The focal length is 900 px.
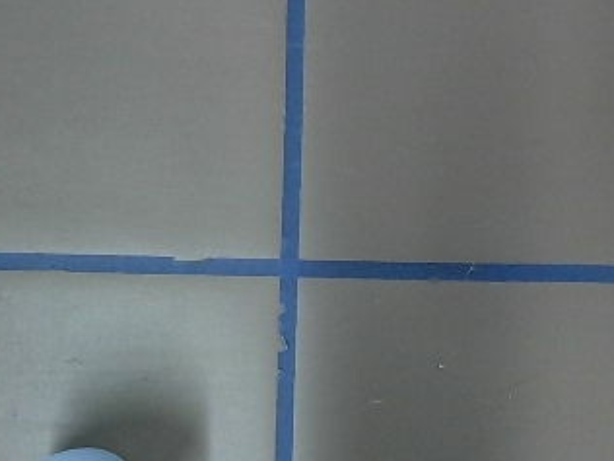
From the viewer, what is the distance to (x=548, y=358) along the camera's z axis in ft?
1.651

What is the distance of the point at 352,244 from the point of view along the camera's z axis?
502 mm

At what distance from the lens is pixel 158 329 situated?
1.646 ft

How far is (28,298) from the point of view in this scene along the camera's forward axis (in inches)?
19.72

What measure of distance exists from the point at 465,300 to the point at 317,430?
11.1cm

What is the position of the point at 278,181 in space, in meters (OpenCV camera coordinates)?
(-0.016, -0.027, 0.501)

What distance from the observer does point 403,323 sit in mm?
502

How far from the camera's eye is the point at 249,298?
1.645 feet

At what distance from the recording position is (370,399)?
1.650 feet

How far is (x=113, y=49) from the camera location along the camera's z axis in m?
0.499

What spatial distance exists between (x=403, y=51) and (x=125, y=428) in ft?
0.858

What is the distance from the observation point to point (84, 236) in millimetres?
501

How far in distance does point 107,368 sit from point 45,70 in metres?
0.168

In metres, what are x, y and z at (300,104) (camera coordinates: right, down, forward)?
(-0.004, -0.069, 0.500)

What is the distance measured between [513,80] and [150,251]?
8.73 inches

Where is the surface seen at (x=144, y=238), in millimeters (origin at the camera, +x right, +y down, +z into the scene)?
(-91, 4, 501)

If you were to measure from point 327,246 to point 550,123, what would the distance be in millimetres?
140

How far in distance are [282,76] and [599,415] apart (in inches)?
10.21
